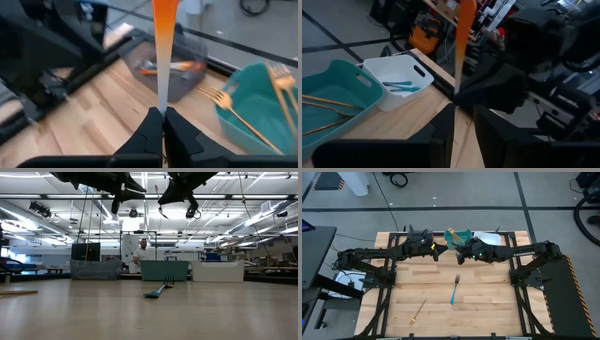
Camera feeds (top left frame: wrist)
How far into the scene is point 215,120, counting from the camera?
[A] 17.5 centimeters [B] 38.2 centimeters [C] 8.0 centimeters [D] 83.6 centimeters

B

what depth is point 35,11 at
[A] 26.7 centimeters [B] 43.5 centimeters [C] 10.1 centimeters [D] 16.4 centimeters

D

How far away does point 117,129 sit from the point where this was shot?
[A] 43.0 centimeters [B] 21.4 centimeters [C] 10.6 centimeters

A

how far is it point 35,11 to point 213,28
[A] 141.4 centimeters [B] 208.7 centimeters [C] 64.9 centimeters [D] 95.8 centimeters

B

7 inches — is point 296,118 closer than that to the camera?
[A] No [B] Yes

A

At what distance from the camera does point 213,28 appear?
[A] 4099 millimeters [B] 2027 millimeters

B

